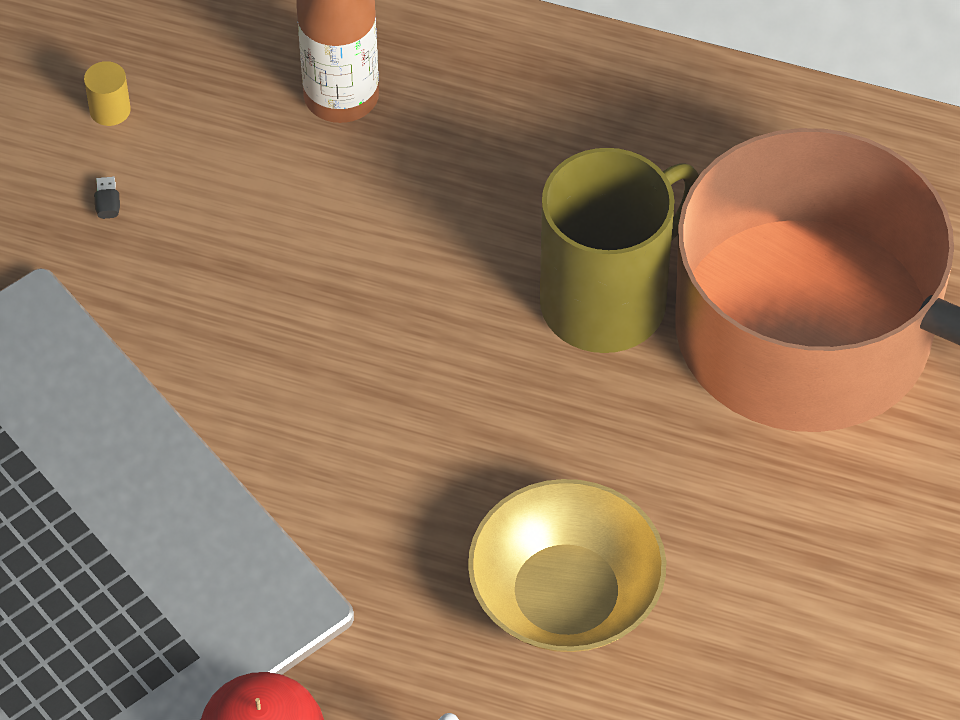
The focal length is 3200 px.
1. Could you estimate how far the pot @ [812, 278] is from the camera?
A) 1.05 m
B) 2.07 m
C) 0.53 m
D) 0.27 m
B) 2.07 m
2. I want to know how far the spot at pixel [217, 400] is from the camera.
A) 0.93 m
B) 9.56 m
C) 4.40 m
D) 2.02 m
D) 2.02 m
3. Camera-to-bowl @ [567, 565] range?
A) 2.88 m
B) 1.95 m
B) 1.95 m
